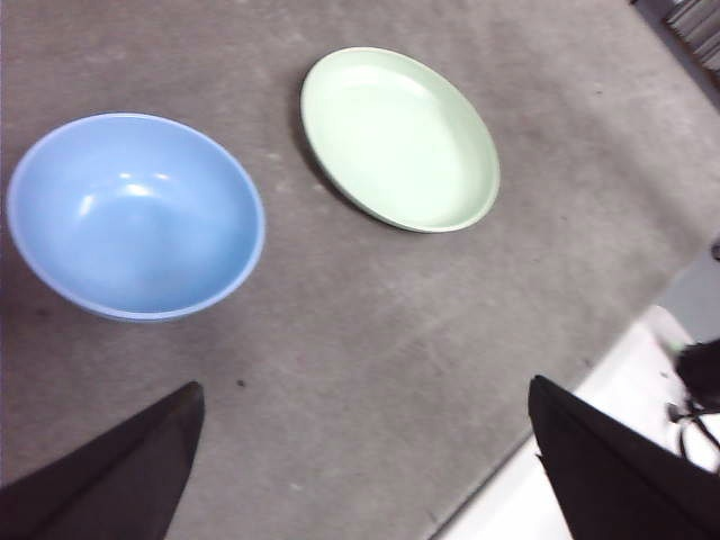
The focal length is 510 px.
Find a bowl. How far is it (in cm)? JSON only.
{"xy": [136, 215], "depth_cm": 34.0}
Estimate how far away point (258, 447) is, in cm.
32.3
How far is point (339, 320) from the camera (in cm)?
38.5
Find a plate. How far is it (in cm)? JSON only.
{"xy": [399, 137], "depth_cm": 49.1}
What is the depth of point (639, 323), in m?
0.53
